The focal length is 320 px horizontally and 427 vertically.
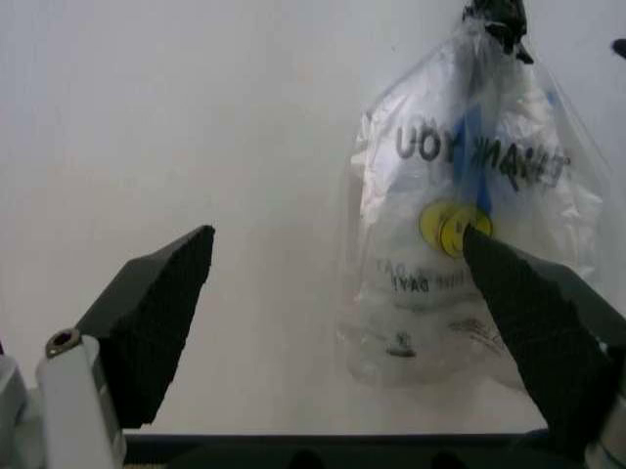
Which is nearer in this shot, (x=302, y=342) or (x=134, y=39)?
(x=134, y=39)

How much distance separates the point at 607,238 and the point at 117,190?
0.761m

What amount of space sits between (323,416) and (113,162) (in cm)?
46.7

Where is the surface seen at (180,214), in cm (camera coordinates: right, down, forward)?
(-20.3, -2.5, 48.5)

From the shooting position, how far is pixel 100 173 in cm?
47.1

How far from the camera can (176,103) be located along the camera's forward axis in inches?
17.55

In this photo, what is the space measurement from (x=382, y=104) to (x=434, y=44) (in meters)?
0.091

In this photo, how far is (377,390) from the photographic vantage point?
0.563 meters

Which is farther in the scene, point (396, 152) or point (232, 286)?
point (232, 286)

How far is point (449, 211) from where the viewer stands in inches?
16.75

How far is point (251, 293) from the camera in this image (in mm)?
518

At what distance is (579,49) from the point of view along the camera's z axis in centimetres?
43.2

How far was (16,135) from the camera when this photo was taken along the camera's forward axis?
457 millimetres

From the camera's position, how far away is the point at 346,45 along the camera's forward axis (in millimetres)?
428

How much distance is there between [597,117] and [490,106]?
0.596ft

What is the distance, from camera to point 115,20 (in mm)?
420

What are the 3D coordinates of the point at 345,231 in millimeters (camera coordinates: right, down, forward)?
(50, -5, 483)

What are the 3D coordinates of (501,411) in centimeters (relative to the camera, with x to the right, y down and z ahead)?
(34.5, 24.2, 57.9)

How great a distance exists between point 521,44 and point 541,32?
0.059 metres

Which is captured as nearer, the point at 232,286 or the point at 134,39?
the point at 134,39

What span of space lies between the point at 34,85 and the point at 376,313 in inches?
21.06
